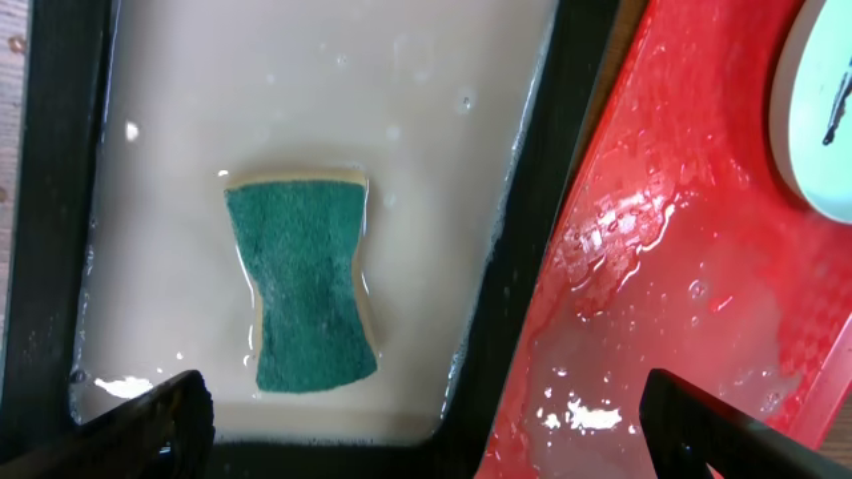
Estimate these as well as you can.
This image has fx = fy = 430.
<question>How far to go forward till I'm level with the green sponge at (305, 288)? Use centimeters.</question>
<answer>The green sponge at (305, 288): 7.8 centimetres.</answer>
<question>Is the green sponge at (305, 288) on the gripper's right or left side?</question>
<answer>The answer is left.</answer>
<question>How far is it, along the gripper's heading, from the fingertips to the red tray at (666, 266)? Use centimeters.</question>
<answer>It's 15.2 centimetres.</answer>
<question>With respect to the gripper, is the red tray at (666, 266) located on the left or on the right?</question>
<answer>Right, judging by the image.</answer>
